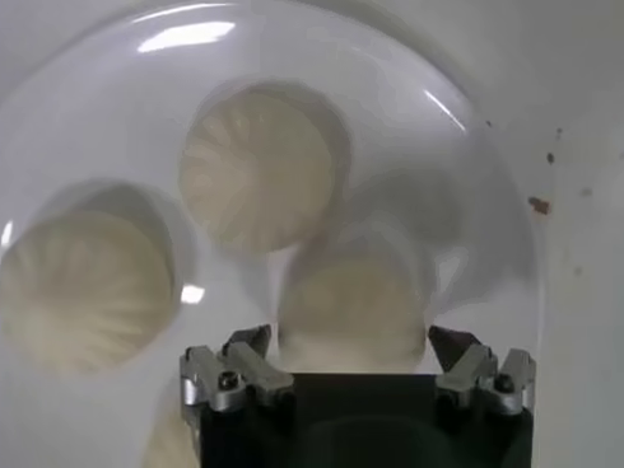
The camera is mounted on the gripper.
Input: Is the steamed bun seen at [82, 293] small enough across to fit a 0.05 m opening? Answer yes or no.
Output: No.
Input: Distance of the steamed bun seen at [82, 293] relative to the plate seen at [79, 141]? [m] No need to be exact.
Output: ~0.08 m.
